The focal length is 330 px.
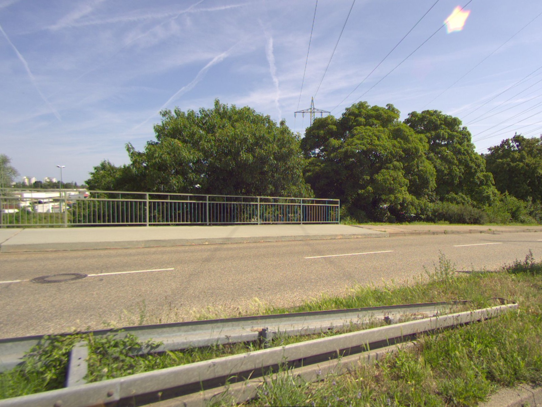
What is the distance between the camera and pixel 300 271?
694cm

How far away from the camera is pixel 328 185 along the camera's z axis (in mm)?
27142

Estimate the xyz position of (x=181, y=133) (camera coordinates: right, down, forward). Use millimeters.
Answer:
(-3944, -2943, 15046)

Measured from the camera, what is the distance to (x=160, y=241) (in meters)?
10.2

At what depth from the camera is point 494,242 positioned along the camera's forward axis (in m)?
13.0

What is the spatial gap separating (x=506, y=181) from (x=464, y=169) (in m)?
13.8

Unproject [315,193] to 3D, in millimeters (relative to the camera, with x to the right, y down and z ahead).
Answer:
(3947, -852, 29193)

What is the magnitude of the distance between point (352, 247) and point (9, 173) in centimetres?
7481

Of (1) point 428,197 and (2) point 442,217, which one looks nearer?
(2) point 442,217

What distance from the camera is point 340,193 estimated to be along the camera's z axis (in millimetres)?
26161

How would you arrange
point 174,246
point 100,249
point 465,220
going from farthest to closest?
point 465,220 > point 174,246 > point 100,249

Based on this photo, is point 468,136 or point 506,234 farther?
point 468,136

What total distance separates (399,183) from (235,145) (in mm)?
14074

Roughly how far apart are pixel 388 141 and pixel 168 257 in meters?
21.1

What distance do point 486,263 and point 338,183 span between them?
864 inches

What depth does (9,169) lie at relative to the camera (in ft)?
215

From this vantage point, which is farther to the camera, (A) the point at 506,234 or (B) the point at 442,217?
(B) the point at 442,217

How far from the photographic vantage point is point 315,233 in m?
13.7

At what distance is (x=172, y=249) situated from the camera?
10.1 m

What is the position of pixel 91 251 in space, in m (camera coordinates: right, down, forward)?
(-4.73, 1.23, 9.19)

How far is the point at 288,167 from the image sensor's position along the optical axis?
15337 mm

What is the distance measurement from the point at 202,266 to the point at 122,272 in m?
1.60

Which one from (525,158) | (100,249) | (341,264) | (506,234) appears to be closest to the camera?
(341,264)
